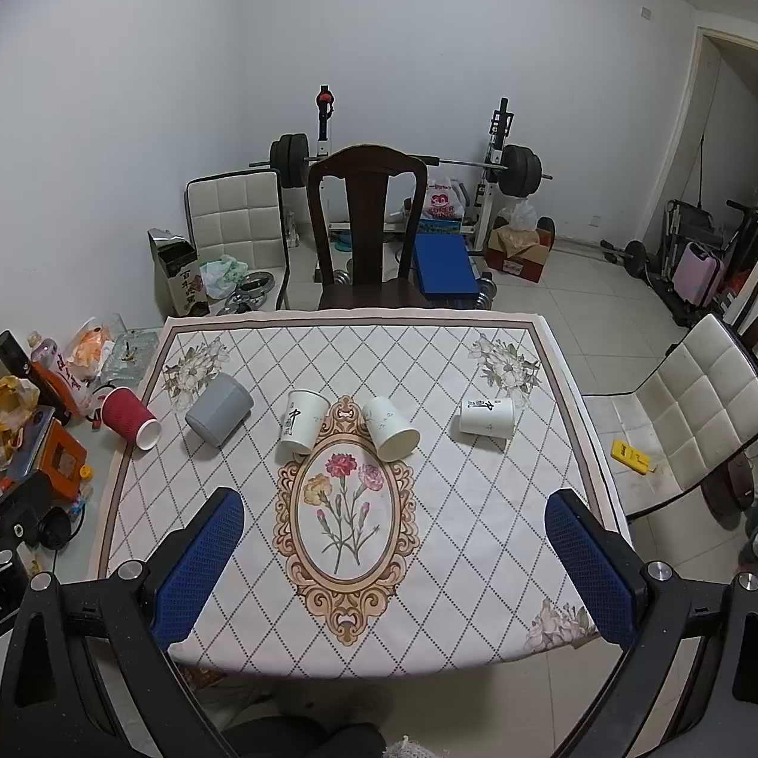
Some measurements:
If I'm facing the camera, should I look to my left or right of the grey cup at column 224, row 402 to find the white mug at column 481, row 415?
left
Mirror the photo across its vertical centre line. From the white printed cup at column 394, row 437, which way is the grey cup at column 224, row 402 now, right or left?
right
